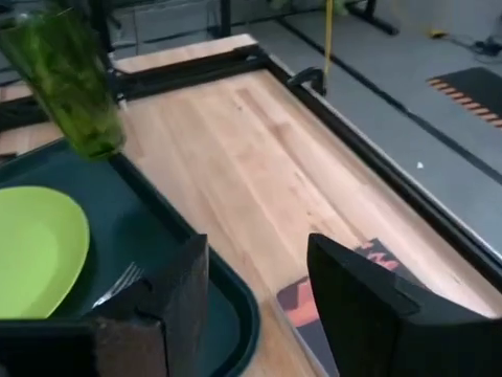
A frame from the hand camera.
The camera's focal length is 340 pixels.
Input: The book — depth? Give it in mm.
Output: 367
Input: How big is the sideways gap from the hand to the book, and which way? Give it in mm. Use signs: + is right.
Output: 57
